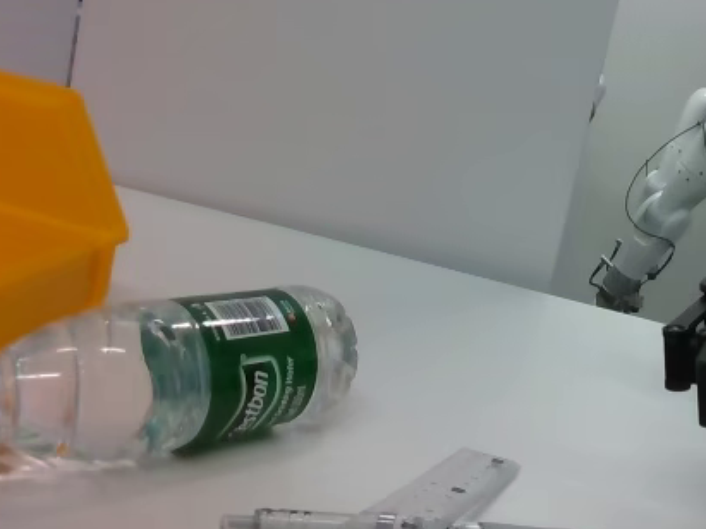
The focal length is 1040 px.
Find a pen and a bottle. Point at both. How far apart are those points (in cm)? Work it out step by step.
Pen: at (268, 526), depth: about 37.2 cm
Bottle: at (131, 380), depth: about 38.4 cm
Offset across the image: about 7.2 cm
Depth offset = 38.4 - 37.2 = 1.2 cm
Straight-line distance = sqrt(offset across the image^2 + depth offset^2) = sqrt(7.2^2 + 1.2^2) = 7.3 cm
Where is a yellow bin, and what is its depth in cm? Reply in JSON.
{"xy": [36, 225], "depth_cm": 49.2}
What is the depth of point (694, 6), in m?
2.453
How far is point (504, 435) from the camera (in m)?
0.511
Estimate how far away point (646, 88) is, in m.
2.498
